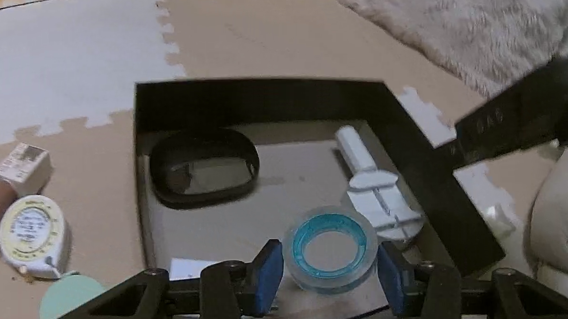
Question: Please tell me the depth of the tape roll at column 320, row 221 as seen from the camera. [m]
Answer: Somewhere near 0.154 metres.

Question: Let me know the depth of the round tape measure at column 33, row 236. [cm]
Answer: The round tape measure at column 33, row 236 sits about 15.8 centimetres away.

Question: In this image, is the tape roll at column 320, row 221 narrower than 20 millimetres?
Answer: no

